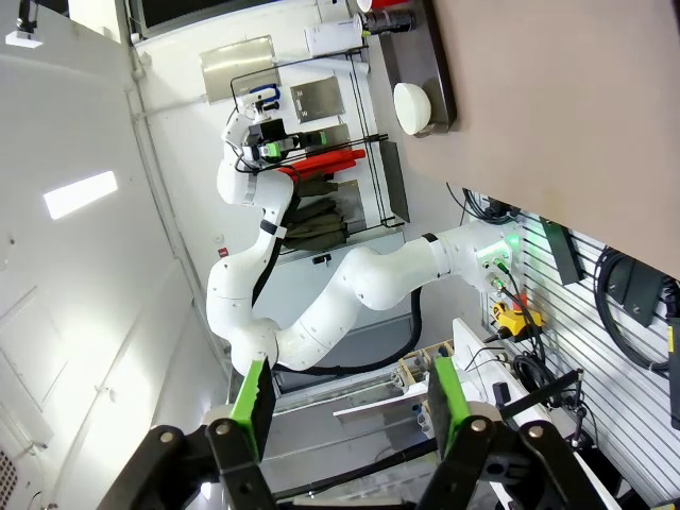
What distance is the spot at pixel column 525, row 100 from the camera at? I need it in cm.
45.5 cm
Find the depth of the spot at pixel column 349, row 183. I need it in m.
3.637 m
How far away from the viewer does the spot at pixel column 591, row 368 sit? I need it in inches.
25.4 in
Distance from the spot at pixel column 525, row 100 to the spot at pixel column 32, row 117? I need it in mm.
2345 mm
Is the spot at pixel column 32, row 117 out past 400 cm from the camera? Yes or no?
no
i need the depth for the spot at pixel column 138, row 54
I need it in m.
2.905 m
